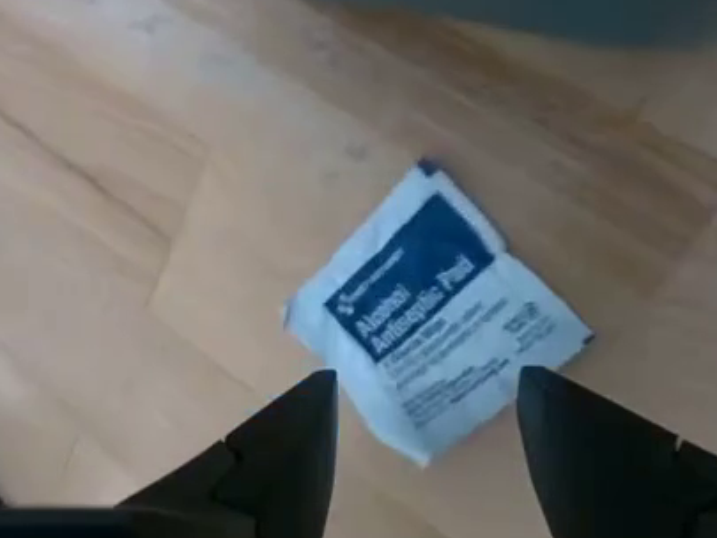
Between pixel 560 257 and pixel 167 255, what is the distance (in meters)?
0.09

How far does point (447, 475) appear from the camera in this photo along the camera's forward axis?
0.12 m

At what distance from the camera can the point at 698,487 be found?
0.195 feet

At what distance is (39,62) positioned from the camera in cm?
15.3

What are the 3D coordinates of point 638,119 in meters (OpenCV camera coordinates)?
(0.048, -0.026, 0.098)

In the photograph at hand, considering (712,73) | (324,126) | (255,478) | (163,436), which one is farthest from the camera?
(163,436)

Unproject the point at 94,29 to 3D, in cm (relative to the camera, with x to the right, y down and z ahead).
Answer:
(-6.5, -5.9, 14.4)

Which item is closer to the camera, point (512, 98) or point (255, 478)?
point (255, 478)

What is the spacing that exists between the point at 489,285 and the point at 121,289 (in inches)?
3.73

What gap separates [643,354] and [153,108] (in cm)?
12.0

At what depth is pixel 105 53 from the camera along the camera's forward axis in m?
0.14

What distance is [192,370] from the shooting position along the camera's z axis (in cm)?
14.2

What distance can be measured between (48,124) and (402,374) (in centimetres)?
11.4

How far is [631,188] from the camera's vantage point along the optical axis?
0.10 meters

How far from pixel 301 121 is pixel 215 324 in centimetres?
5.2

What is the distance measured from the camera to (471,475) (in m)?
0.12

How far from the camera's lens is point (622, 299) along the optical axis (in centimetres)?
10.1

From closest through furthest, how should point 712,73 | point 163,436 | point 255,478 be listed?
1. point 255,478
2. point 712,73
3. point 163,436

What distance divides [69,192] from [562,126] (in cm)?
12.3

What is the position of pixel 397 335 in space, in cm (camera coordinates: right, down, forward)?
(0.8, 1.4, 11.9)

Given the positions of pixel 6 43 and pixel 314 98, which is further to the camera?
pixel 6 43

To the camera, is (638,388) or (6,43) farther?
(6,43)

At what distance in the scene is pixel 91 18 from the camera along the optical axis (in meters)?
0.14
